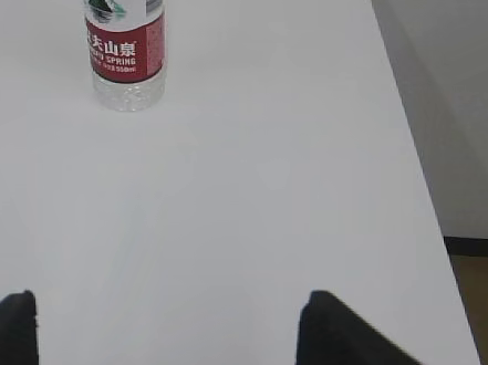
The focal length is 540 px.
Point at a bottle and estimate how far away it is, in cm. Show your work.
Pixel: (124, 33)
Endpoints: (87, 31), (164, 30)
Apparent size = √((164 − 87)² + (31 − 30)²) = 77 px
Actual size ≈ 6.0 cm
Depth = focal length × actual size ÷ apparent size = 540 × 6.0 ÷ 77 = 42.1 cm
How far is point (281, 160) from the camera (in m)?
0.45
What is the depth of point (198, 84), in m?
0.50
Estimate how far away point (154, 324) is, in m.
0.36
